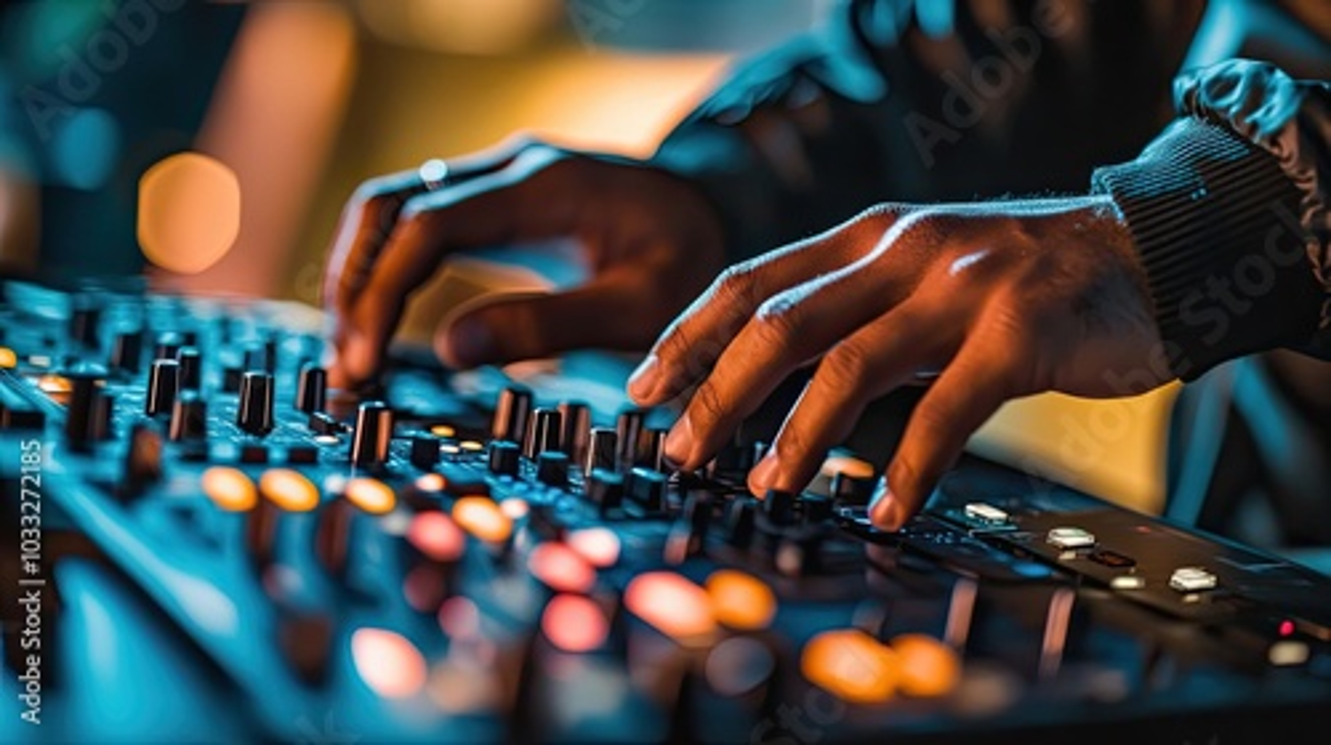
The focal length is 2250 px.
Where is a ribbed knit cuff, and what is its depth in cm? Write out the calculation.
Location: (1217, 246)
Edges: (1167, 129), (1260, 349)
Apparent size = √((1260 − 1167)² + (349 − 129)²) = 239 px
Real size ≈ 8.0 cm
Depth = focal length × real size ÷ apparent size = 2250 × 8.0 ÷ 239 = 75.3 cm
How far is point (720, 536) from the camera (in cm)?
63.8
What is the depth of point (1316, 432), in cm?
108.3
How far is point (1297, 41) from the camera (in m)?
1.018
